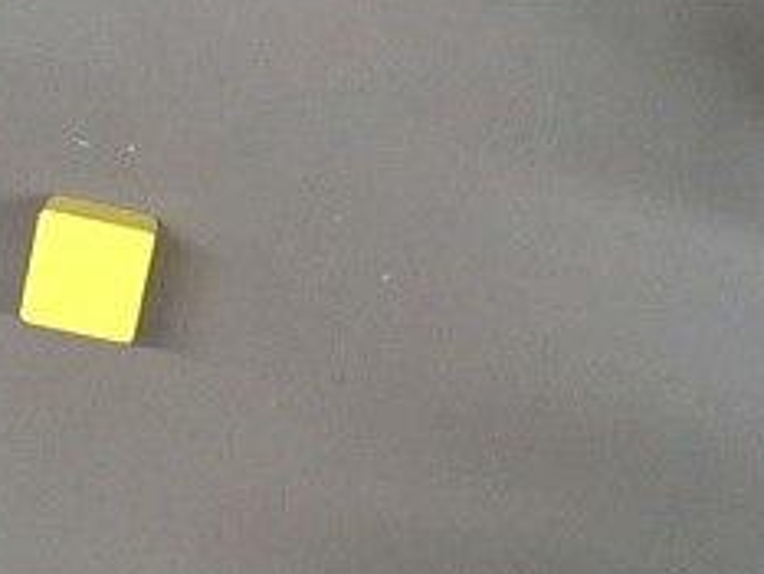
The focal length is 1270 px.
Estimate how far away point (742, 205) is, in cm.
58.7
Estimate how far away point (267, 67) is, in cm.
57.7
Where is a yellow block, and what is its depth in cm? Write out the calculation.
Position in the image: (93, 254)
Edges: (76, 334), (102, 205)
Size in the image = √((102 − 76)² + (334 − 205)²) = 132 px
Physical size ≈ 5.6 cm
Distance from the camera = focal length × physical size ÷ size in the image = 1270 × 5.6 ÷ 132 = 53.9 cm
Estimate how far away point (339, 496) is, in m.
0.608
